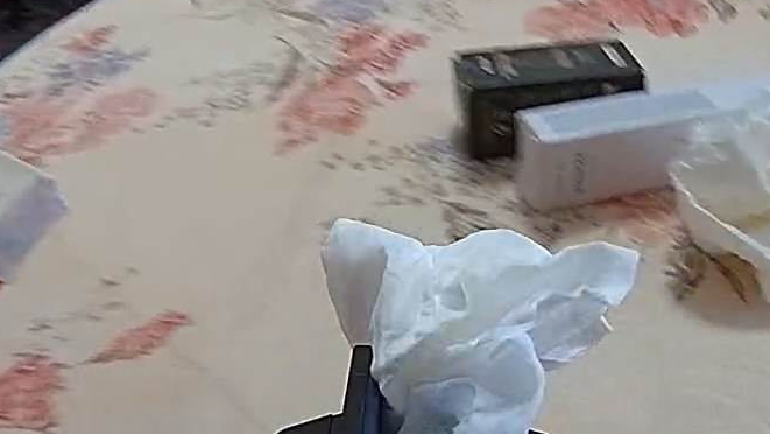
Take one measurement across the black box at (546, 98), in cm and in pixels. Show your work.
Actual size ≈ 8.5 cm
Opposite edges: (458, 108), (644, 87)
Size in the image = √((644 - 458)² + (108 - 87)²) = 187 px
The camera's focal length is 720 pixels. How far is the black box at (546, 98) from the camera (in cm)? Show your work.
Depth = focal length · actual size / size in the image = 720 · 8.5 / 187 = 32.7 cm
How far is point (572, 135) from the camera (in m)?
0.28
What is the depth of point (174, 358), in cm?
24.1
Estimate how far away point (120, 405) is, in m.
0.22
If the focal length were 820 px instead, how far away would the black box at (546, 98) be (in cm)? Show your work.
Depth = focal length · actual size / size in the image = 820 · 8.5 / 187 = 37.3 cm
